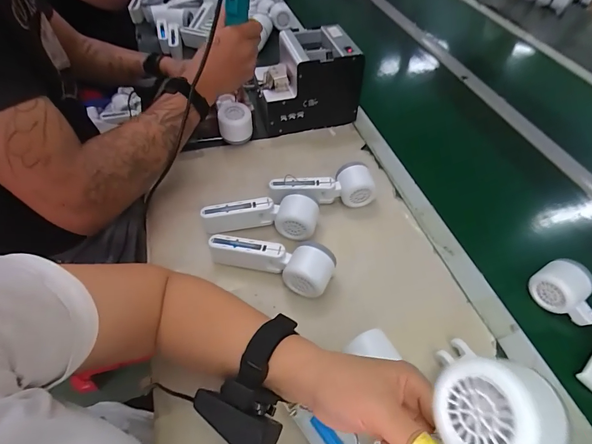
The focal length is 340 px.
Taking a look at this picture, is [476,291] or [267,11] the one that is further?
[267,11]

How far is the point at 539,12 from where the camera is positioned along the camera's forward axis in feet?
3.67

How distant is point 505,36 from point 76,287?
72.84 inches

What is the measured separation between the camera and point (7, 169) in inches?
15.11

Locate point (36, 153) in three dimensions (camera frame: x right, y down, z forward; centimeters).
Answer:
(-27.5, -7.3, 38.2)

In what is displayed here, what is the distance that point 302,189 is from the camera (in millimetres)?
535

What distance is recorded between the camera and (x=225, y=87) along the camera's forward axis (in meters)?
0.56

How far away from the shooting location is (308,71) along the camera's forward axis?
22.60 inches

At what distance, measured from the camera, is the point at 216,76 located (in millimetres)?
530

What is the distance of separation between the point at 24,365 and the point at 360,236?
0.41m

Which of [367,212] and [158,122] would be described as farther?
[367,212]

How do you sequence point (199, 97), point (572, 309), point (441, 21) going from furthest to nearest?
point (441, 21)
point (199, 97)
point (572, 309)

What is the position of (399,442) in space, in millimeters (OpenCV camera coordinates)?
(65, 138, 214)

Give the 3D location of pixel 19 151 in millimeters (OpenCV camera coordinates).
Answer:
(-288, -74, 377)

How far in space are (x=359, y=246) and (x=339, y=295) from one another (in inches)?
3.36

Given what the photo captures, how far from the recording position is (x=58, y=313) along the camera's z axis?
0.24 m

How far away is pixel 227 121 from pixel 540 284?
53.2 cm

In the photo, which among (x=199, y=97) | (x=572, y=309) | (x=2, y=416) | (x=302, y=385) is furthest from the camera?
(x=199, y=97)

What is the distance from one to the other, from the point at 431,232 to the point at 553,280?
167 mm

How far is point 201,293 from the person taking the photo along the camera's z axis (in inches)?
13.43

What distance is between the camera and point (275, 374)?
0.28m

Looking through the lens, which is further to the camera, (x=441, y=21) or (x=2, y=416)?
(x=441, y=21)

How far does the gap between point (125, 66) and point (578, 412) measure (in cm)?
88.0
